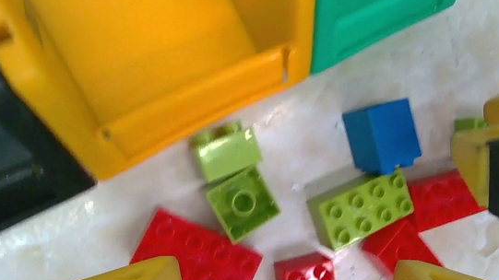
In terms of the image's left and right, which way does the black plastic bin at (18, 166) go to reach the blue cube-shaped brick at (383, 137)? right
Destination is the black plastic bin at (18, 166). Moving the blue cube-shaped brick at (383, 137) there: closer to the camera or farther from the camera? closer
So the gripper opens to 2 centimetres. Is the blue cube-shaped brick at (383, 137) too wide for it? yes
